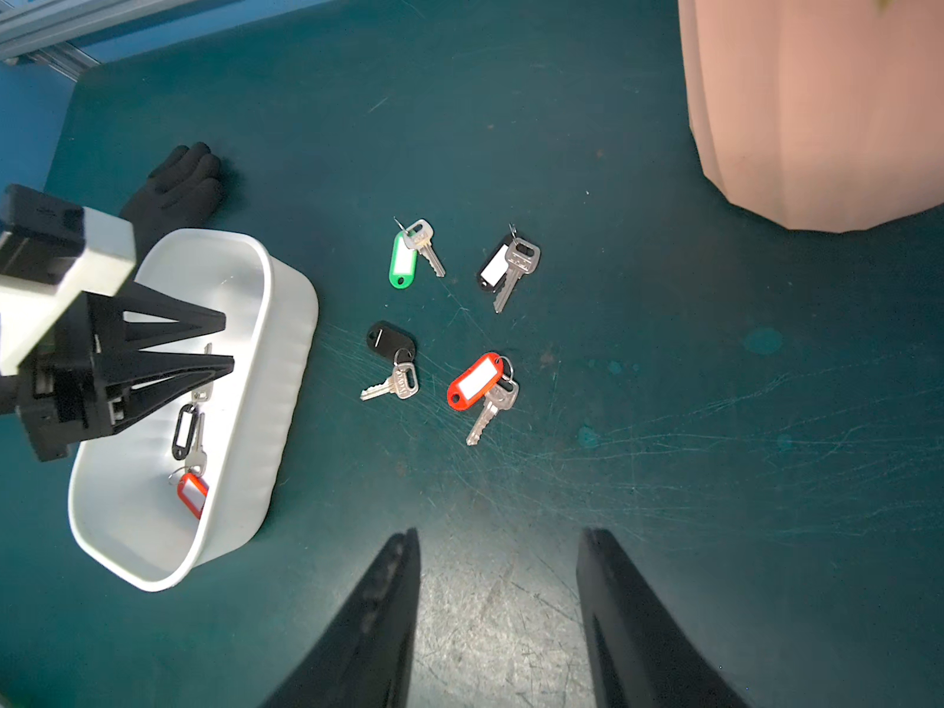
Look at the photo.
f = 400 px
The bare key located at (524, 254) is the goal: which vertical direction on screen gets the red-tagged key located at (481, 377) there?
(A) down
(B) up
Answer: B
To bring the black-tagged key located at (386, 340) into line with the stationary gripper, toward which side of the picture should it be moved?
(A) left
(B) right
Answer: B
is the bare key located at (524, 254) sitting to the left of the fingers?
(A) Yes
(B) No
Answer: B
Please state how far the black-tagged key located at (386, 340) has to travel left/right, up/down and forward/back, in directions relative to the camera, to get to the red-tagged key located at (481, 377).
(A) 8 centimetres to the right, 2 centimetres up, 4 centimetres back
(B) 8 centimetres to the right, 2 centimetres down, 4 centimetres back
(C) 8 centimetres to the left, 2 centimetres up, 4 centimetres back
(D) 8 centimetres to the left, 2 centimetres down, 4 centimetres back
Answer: B
